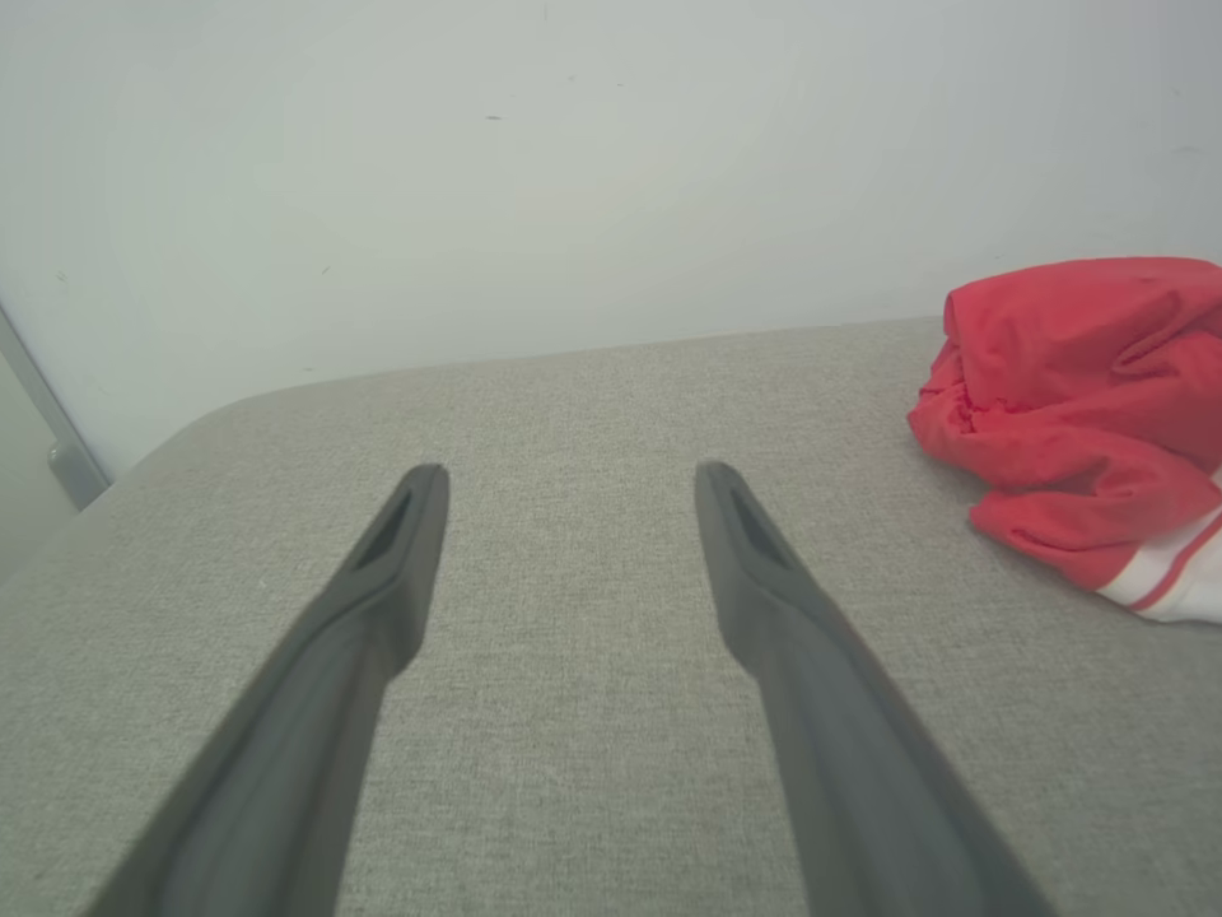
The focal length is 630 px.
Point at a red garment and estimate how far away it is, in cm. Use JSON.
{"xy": [1097, 390], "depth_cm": 24.2}
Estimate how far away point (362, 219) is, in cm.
64.5
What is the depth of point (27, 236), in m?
0.667
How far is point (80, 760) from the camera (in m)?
0.232
